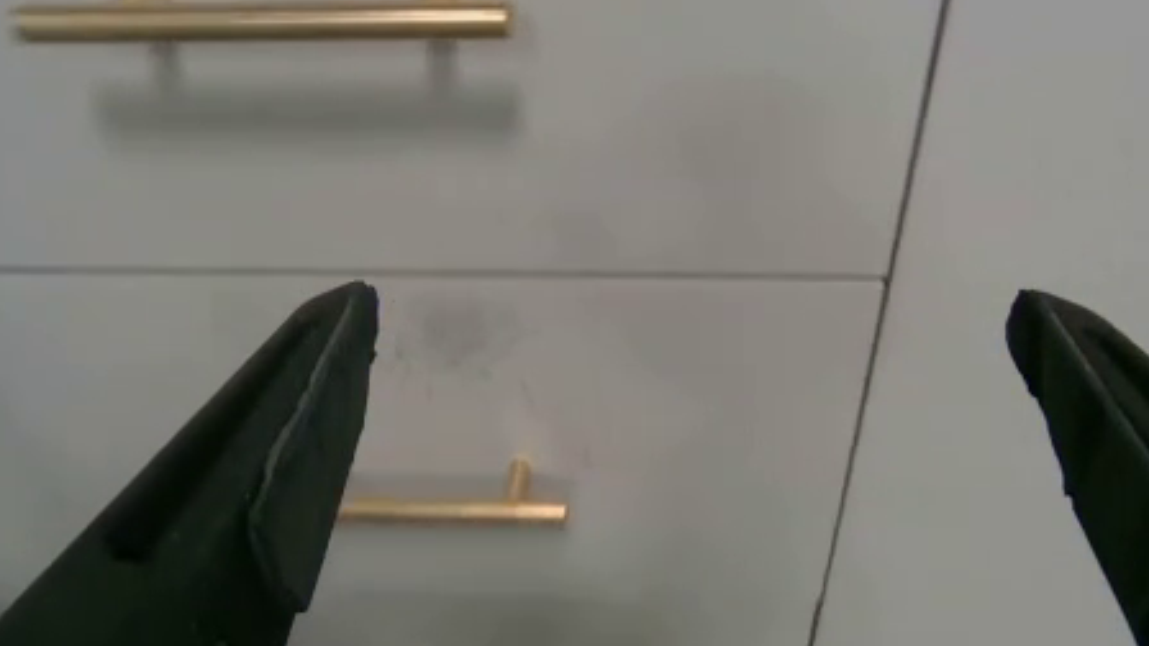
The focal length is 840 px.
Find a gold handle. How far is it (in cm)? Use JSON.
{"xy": [137, 16], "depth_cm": 22.4}
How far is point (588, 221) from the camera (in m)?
0.30
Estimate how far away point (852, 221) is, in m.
0.30
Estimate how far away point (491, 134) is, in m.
0.28
